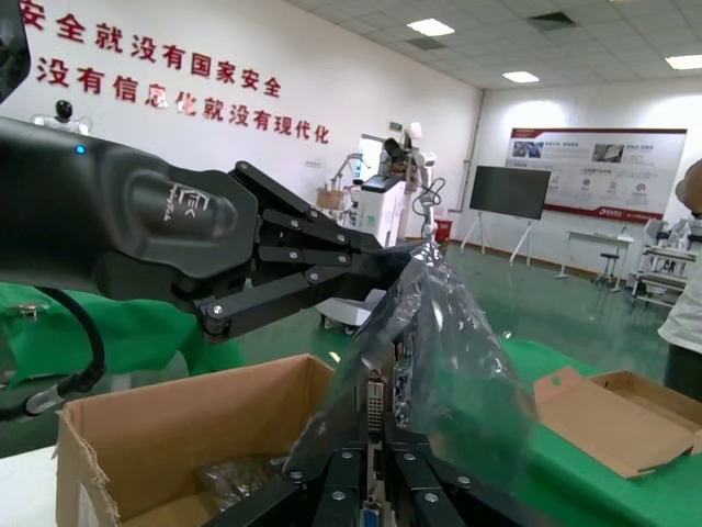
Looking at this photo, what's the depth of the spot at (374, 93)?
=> Somewhere near 725.0 centimeters.
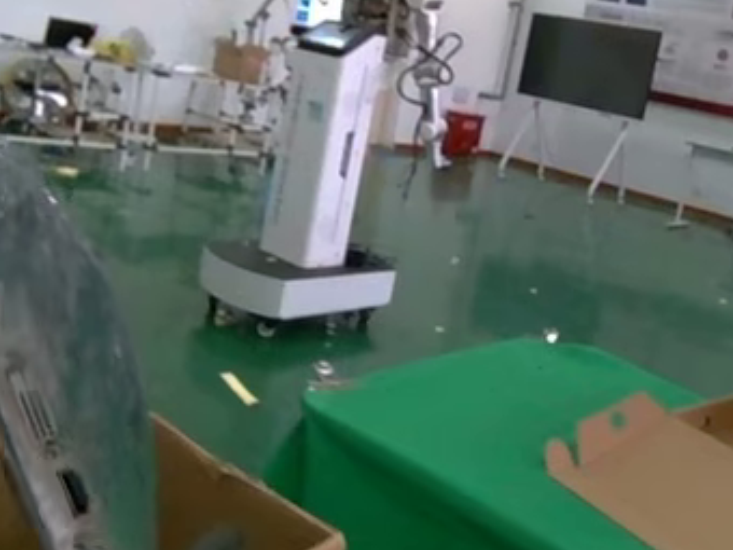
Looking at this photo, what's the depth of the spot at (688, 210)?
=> Somewhere near 755.3 centimeters.
